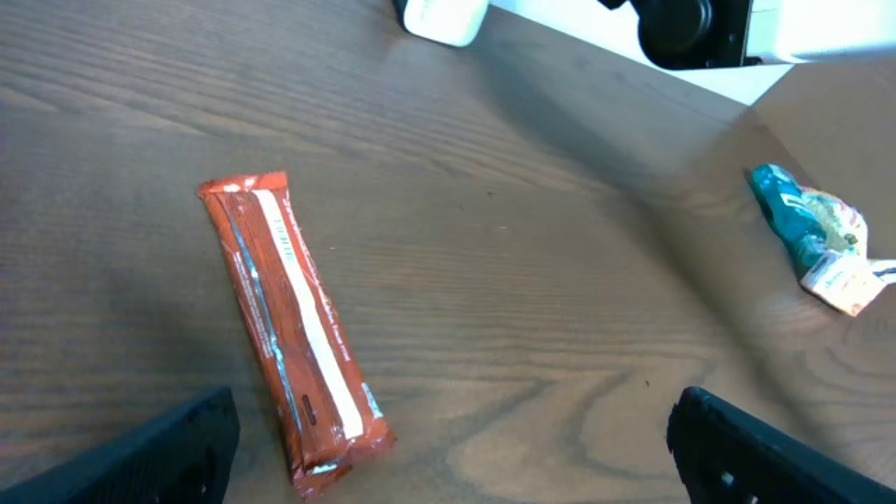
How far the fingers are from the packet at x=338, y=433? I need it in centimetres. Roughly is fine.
Distance is 13 cm.

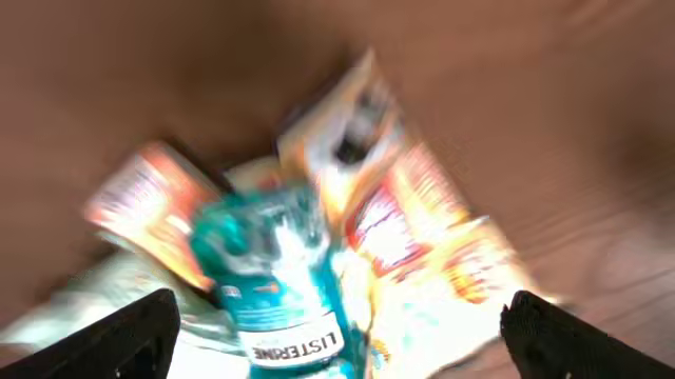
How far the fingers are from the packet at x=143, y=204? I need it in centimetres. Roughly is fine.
Distance is 12 cm.

